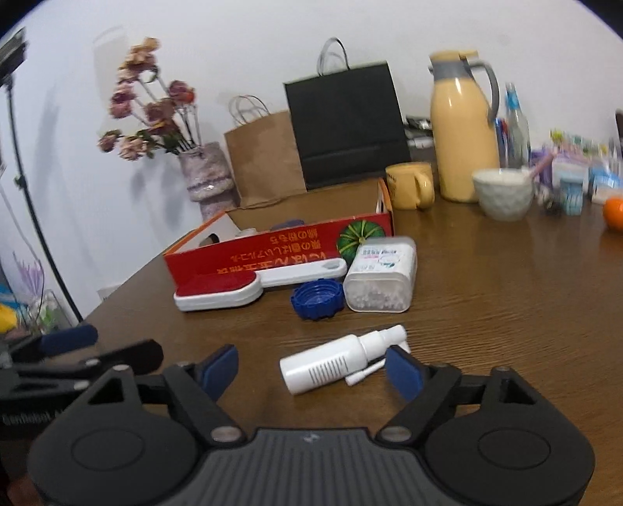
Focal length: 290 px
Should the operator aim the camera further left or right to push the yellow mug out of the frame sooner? left
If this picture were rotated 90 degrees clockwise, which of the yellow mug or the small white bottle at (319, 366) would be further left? the small white bottle
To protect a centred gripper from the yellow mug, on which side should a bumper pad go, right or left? right
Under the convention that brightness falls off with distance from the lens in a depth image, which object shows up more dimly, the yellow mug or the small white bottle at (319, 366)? the yellow mug
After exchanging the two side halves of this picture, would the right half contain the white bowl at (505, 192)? no
